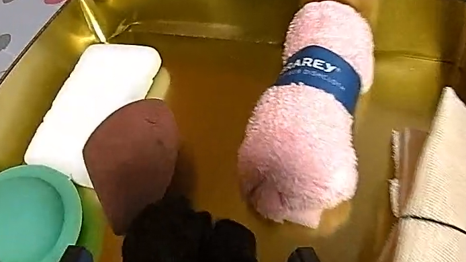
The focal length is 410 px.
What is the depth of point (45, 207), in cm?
20.7
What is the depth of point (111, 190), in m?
0.19
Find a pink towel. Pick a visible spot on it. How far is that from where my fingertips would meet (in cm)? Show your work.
Where the fingertips would meet: pixel (192, 259), depth ~ 12.9 cm
Pink towel: pixel (297, 168), depth ~ 16.9 cm
Ahead = object depth - fingertip depth = 16.9 - 12.9 = 4.0 cm
Right of the fingertips ~ 4.5 cm
Down from the fingertips ~ -2.7 cm
Distance = sqrt(ahead**2 + right**2 + down**2) = sqrt(4.0**2 + 4.5**2 + (-2.7)**2) = 6.6 cm
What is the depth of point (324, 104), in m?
0.18
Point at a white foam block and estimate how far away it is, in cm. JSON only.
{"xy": [111, 74], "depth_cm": 25.4}
